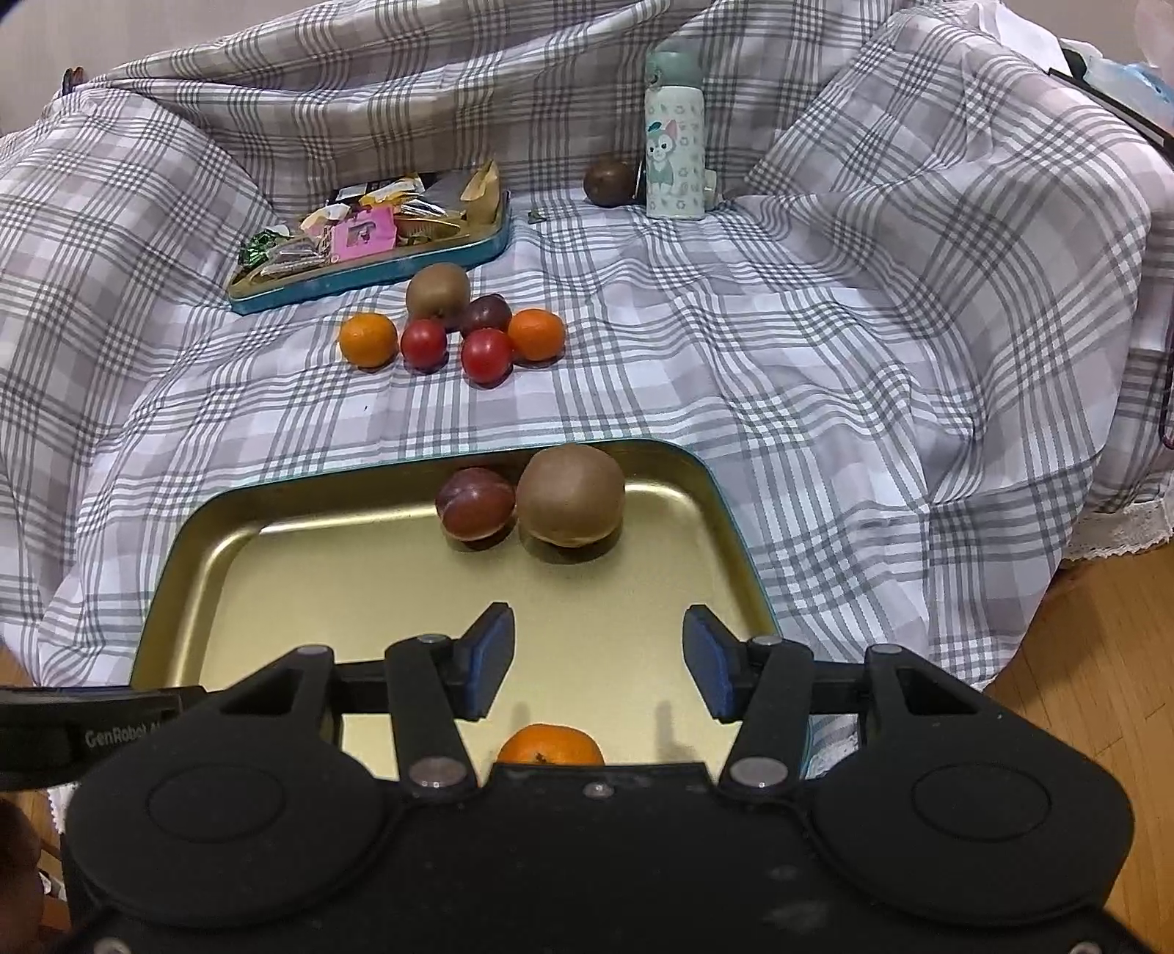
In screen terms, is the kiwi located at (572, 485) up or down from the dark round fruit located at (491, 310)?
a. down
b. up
a
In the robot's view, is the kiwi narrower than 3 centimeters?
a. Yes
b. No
b
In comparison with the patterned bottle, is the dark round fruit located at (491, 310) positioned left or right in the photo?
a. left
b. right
a
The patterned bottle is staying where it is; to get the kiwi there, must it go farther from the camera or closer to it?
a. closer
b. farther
b
